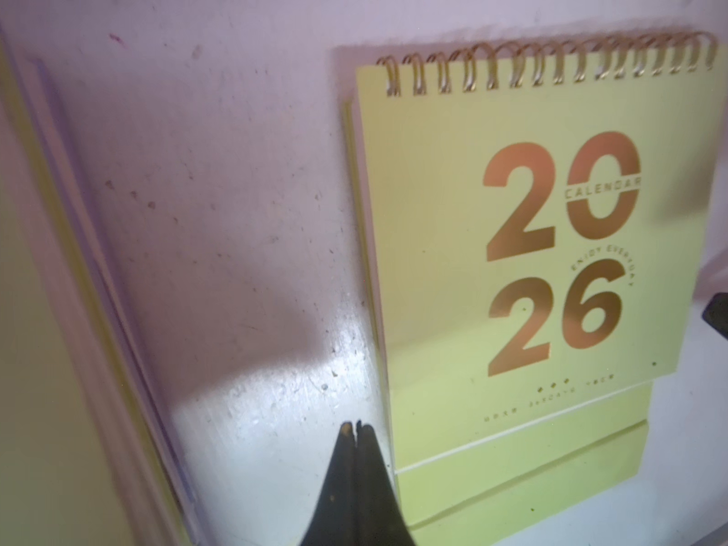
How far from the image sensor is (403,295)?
0.354 ft

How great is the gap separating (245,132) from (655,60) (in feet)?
0.467

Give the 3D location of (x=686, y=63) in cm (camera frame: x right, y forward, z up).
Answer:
(11.6, 11.4, 7.1)

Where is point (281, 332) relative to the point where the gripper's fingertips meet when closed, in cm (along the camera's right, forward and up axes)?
(-2.6, 1.4, 2.9)

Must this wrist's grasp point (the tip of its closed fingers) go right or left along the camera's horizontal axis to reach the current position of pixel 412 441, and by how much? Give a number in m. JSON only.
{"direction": "right", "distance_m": 0.024}

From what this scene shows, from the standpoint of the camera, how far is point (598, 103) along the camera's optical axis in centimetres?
10.9

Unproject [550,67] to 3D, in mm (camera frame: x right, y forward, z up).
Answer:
(61, 102, 63)

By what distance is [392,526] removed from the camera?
6.1 centimetres

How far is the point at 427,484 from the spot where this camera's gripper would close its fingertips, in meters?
0.072

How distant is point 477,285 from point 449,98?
6.0 centimetres

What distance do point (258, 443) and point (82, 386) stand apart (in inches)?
3.01

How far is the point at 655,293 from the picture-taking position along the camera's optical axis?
14.3 cm

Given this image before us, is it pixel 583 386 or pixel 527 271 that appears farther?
pixel 583 386

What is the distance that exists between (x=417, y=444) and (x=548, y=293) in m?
0.079

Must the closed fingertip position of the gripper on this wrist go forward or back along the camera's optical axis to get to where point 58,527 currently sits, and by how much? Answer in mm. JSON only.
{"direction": "back", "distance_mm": 38}

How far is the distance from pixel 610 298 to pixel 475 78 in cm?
10.5

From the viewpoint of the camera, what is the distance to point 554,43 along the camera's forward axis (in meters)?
0.108

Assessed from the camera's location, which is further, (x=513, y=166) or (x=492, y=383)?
(x=492, y=383)

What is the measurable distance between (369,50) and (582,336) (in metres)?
0.136

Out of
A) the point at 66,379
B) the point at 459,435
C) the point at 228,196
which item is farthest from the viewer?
the point at 459,435

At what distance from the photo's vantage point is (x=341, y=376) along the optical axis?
12.2 centimetres

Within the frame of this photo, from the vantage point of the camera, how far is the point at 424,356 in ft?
0.387

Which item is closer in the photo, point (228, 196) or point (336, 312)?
point (228, 196)

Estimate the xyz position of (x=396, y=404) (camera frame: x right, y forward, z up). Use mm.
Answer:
(12, 121, -48)

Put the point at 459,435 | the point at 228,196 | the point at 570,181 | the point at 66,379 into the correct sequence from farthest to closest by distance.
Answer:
the point at 459,435, the point at 570,181, the point at 228,196, the point at 66,379

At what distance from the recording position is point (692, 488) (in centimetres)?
22.3

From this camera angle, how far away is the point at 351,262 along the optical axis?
0.111 m
